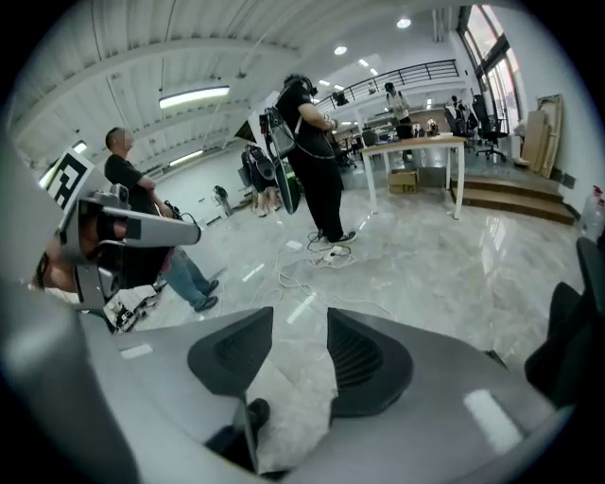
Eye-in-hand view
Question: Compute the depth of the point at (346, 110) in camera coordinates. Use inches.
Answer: roughly 212.6 inches

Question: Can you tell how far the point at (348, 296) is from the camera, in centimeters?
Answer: roughly 84.4 centimeters

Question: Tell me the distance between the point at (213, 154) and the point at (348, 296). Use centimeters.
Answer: roughly 639.1 centimeters

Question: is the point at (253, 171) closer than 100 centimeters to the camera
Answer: no

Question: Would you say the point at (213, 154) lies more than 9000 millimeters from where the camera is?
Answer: no

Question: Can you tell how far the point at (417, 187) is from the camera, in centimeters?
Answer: roughly 163.3 centimeters

